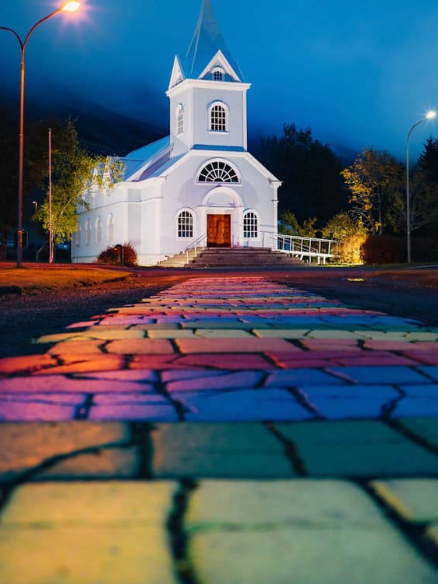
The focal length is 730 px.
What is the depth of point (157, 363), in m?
5.117
